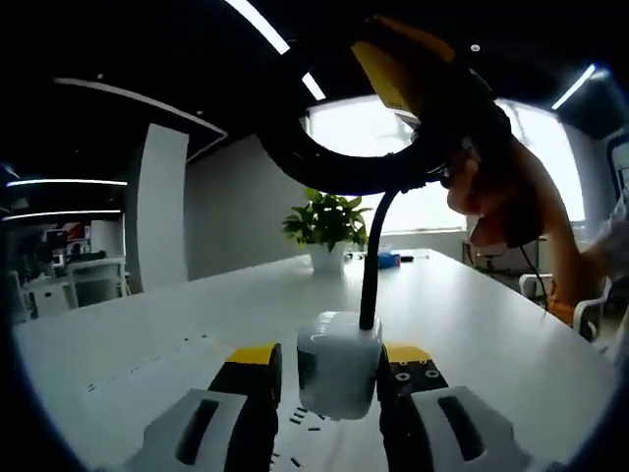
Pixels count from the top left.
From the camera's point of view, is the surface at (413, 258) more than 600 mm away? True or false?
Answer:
True
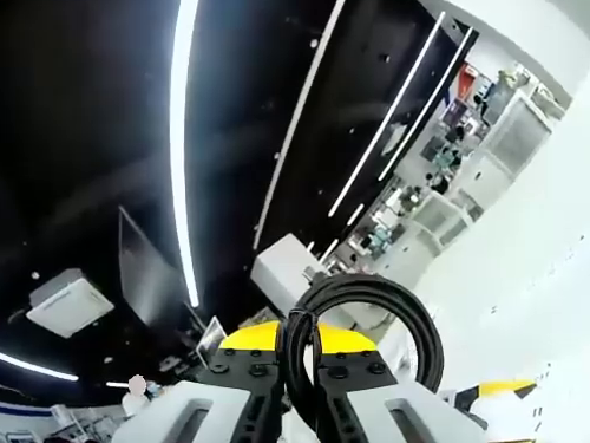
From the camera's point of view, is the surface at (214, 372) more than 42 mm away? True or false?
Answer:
True
